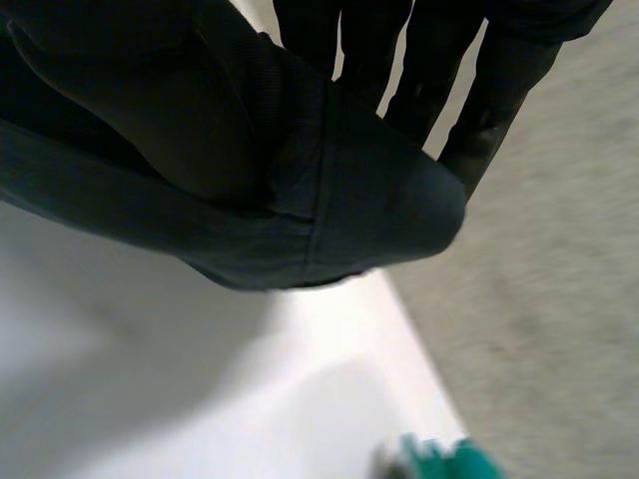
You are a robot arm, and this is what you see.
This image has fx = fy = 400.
The nearer to the camera, of pixel <281, 314> and pixel <374, 316>, is pixel <281, 314>.
Looking through the camera, pixel <180, 413> is about 0.24 m away.
The estimated depth of pixel <588, 62> from the camera is 0.55 m.
Given pixel <451, 403> and pixel <282, 336>, the farther one from the lens is pixel <451, 403>.
The camera is separated from pixel <410, 285> by 0.67 m.
The vector from pixel <180, 413> to pixel <410, 285> has a length of 0.49 m.
As the crow flies, pixel <451, 403> to pixel <281, 314> is 0.41 m.
The 3D distance between pixel <374, 316> and pixel <588, 62> comes to 0.47 m.
